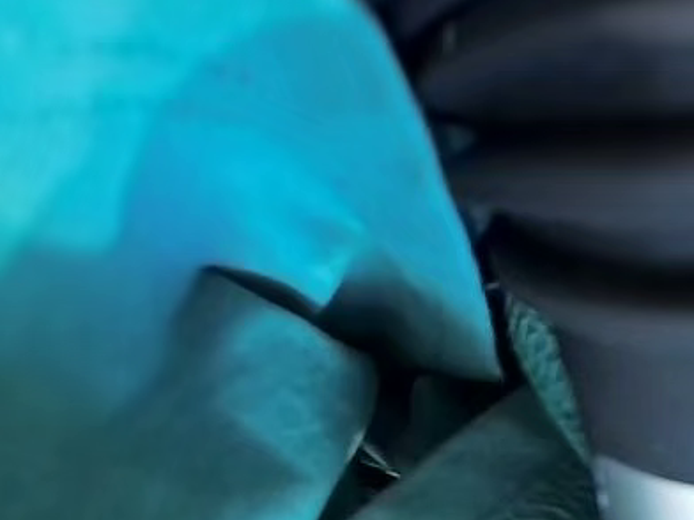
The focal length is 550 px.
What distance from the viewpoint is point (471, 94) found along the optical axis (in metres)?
0.083

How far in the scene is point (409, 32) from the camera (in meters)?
0.085

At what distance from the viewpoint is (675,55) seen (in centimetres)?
6.6

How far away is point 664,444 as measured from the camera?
0.084 meters

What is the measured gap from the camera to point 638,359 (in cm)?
7.9

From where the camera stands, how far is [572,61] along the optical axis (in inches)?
2.80

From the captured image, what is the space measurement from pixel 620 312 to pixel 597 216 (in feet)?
0.045

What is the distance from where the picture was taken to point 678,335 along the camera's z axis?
0.241ft

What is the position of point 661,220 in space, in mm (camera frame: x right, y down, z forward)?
(39, -5, 70)

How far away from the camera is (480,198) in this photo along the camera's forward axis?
0.086 m

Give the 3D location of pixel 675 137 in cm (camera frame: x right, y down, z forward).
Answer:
(3.9, -1.4, 6.9)

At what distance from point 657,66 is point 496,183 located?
0.024 metres

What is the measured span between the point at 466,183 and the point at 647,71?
28mm

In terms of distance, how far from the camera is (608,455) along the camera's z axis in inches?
3.55

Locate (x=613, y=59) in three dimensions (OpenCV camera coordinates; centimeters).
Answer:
(3.1, -2.3, 6.8)
